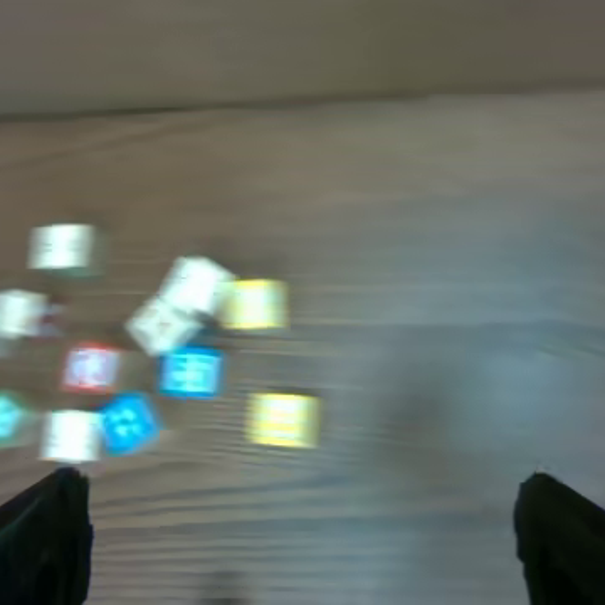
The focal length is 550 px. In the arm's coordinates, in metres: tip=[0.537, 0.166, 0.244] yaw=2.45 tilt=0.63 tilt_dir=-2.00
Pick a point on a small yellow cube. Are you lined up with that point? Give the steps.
Small yellow cube: pixel (281, 412)
Where the gripper would land if lowered straight down: (393, 429)
Error right in the image ~ -0.064 m
Error up in the image ~ 0.010 m
Image right, in the arm's axes = (cos(yaw), sin(yaw)) = (cos(2.45), sin(2.45)) = (-0.770, 0.638)
Image up, in the arm's axes = (-sin(yaw), cos(yaw)) = (-0.638, -0.770)
Move = error right * image right + error up * image up = -0.064 * (-0.770, 0.638) + 0.010 * (-0.638, -0.770) = (0.043, -0.049) m
Goal = tip + move = (0.537, 0.166) + (0.043, -0.049) = (0.580, 0.117) m
Length of the move = sqrt(0.043**2 + (-0.049)**2) = 0.065 m
Lined up (within 0.02 m)? 0.065 >= 0.02, so no
